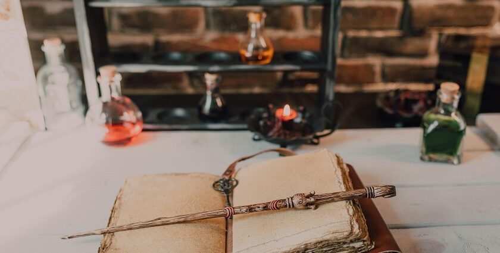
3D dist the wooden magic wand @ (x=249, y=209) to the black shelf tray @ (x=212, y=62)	0.332 m
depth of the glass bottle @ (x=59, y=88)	1.114 m
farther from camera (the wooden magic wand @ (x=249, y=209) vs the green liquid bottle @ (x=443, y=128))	the green liquid bottle
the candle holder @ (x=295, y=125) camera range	1.030 m
